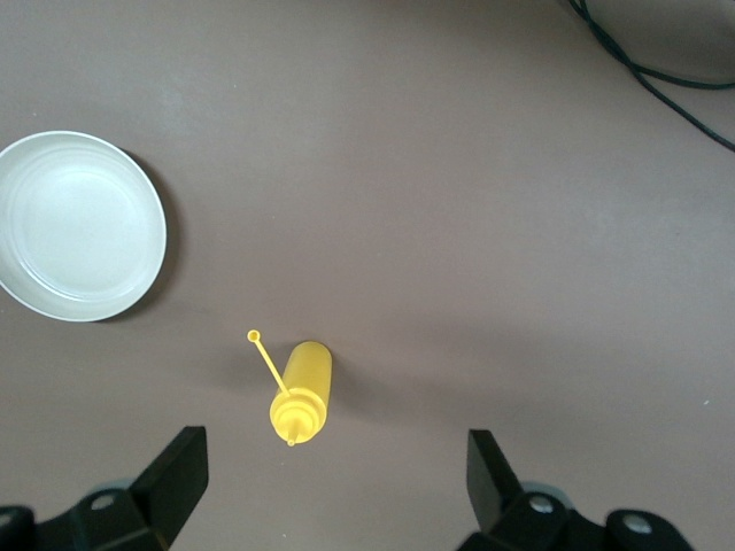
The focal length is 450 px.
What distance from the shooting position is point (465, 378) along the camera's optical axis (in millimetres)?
512

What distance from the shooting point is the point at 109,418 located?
0.518 metres

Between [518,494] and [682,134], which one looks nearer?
[518,494]

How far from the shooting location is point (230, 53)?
458 millimetres

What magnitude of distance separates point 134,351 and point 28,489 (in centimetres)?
22.2

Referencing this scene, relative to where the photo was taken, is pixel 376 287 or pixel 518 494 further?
pixel 376 287

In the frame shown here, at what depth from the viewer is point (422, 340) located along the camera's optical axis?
1.659 ft

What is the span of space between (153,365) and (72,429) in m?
0.129

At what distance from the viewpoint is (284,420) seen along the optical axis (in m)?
0.363

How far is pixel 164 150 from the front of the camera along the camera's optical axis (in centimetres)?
47.2

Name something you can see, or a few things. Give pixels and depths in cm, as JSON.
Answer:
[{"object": "cream-white plate", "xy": [155, 230], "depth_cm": 47.3}, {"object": "yellow squeeze bottle", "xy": [306, 385], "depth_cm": 38.6}]

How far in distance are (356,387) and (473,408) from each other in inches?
5.47

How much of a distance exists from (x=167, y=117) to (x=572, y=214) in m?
0.449

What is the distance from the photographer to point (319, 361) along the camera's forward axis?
1.492ft

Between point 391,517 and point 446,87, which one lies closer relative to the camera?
point 446,87

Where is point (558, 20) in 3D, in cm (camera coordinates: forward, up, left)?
(45.7, 26.7, -19.6)

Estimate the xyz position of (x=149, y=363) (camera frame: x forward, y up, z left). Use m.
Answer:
(0.508, -0.099, 0.254)

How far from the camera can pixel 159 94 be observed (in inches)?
18.25
